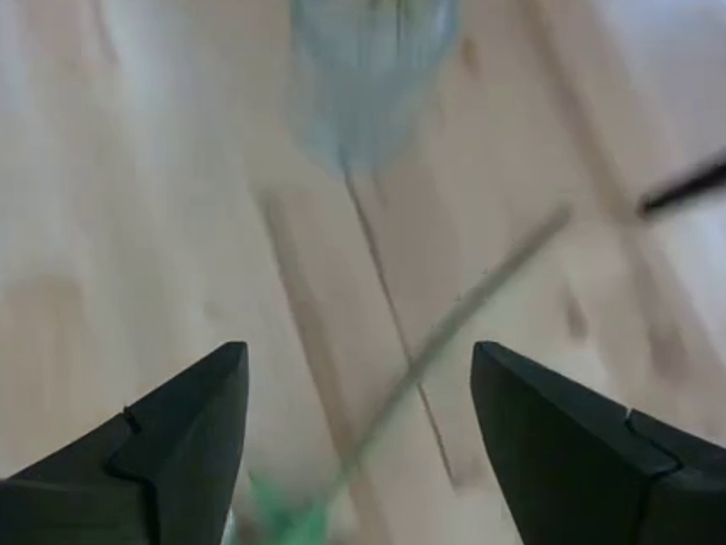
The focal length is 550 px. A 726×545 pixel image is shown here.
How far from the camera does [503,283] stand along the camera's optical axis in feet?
0.88

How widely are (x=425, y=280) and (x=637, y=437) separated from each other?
0.644 feet

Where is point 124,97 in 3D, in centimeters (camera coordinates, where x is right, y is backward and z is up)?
(-11.6, -25.8, 8.5)

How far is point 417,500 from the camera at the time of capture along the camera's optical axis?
0.24 m

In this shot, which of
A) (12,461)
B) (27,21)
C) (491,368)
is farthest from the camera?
(27,21)

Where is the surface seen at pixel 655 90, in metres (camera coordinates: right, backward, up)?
(0.154, -0.301, 0.096)

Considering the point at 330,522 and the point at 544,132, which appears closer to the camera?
the point at 330,522

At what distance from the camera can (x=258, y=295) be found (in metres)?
0.25

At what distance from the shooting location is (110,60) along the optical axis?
0.26 meters

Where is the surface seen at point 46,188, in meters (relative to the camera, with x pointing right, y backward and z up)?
(-0.147, -0.244, 0.039)

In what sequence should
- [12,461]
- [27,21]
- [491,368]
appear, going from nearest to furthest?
[491,368] → [12,461] → [27,21]

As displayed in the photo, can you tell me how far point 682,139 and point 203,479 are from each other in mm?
307

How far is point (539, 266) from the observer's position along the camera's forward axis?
0.897 ft

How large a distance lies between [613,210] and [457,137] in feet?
0.28

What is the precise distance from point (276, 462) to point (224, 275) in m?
0.09

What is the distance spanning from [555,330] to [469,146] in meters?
0.10

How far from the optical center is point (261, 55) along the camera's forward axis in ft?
0.89

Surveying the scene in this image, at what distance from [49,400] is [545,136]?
26.7 cm

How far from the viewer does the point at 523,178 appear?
28.1 centimetres

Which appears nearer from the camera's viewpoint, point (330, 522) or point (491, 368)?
point (491, 368)

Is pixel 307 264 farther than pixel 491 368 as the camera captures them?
Yes

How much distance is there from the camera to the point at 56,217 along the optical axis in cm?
24.2

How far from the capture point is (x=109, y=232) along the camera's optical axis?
9.62 inches
